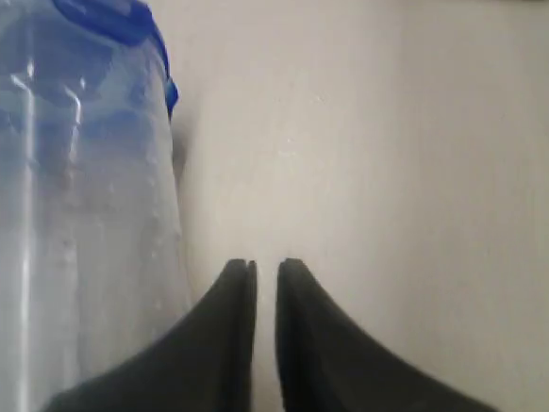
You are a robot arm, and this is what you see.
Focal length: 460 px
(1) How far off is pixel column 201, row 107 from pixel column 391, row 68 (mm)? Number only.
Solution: 97
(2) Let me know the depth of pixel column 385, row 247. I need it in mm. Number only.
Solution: 187
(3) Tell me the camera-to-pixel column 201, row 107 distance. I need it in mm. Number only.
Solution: 227
